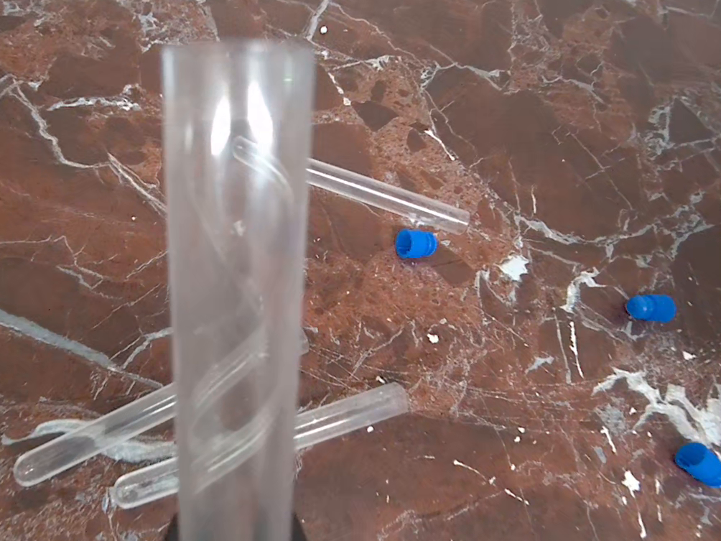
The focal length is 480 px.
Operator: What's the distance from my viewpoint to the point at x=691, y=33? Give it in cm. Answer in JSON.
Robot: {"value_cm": 51.4}
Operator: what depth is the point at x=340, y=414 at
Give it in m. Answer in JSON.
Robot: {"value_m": 0.248}
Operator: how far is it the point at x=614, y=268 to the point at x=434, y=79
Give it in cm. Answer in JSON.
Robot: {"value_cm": 17.0}
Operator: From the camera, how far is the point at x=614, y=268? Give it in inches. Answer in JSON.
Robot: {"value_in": 14.7}
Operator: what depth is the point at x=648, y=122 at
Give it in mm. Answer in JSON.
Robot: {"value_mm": 444}
